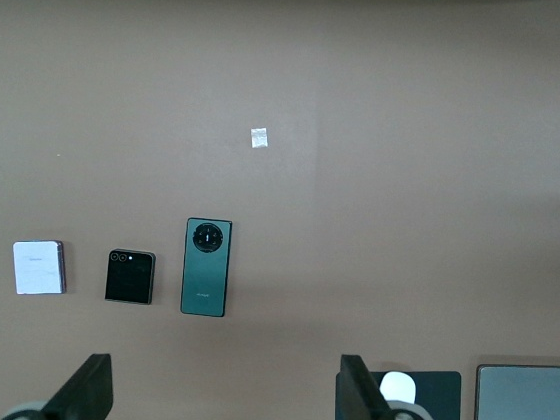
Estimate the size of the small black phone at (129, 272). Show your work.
True size ≈ 8.1 cm
Edge pixels: (127, 301), (132, 251)
Size in the image = √((132 − 127)² + (301 − 251)²) = 50 px
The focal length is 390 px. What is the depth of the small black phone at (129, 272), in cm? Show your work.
Depth = focal length × true size ÷ size in the image = 390 × 8.1 ÷ 50 = 63.2 cm
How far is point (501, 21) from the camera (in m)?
0.599
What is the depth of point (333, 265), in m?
0.627
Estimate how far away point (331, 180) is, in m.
0.619
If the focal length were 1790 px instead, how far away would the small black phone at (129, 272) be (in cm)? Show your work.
Depth = focal length × true size ÷ size in the image = 1790 × 8.1 ÷ 50 = 290.0 cm
